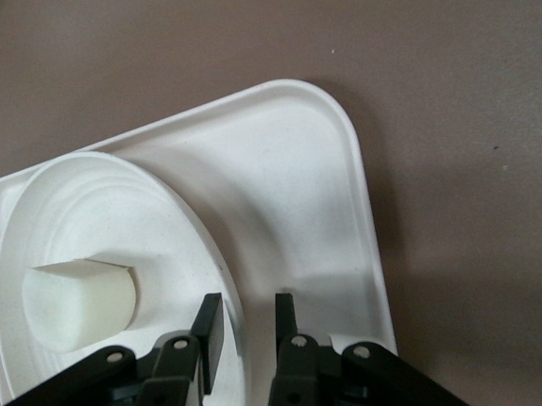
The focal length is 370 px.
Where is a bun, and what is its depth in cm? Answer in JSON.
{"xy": [77, 304], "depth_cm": 17.7}
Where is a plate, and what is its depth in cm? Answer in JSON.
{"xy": [109, 208], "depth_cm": 21.0}
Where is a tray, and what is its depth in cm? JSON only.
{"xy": [288, 189], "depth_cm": 16.2}
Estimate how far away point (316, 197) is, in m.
0.156
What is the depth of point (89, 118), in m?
0.233
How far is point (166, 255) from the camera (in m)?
0.194
